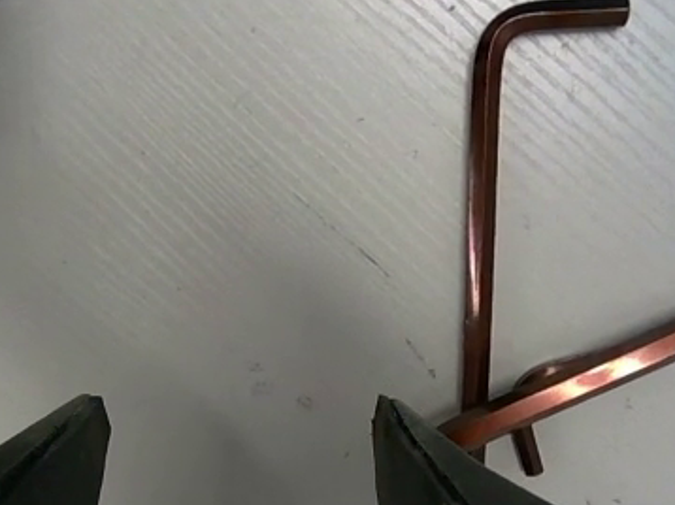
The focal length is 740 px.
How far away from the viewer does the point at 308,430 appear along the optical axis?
241mm

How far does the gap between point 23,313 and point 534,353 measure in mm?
167

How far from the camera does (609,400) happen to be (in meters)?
0.233

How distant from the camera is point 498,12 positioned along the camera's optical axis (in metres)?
0.217

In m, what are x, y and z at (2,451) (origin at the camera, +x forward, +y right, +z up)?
(0.105, -0.050, -0.030)

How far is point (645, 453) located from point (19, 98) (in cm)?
22.6

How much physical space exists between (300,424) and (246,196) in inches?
3.02

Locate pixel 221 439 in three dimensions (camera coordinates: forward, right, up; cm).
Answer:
(24.4, -3.9, -6.4)

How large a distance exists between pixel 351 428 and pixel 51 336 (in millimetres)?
106

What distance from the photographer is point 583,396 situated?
0.712 feet

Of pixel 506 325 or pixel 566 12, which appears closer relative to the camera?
pixel 566 12

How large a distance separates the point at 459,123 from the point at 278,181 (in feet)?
0.182

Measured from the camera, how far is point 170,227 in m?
0.233

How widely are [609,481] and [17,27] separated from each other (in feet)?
0.767

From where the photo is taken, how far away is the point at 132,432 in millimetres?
245

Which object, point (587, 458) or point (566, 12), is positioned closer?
point (566, 12)

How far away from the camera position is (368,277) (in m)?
0.231

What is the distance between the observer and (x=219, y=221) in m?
0.231

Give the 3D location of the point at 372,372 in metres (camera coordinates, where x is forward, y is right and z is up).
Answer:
(0.236, 0.011, -0.039)

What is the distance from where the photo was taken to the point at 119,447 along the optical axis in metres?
0.247
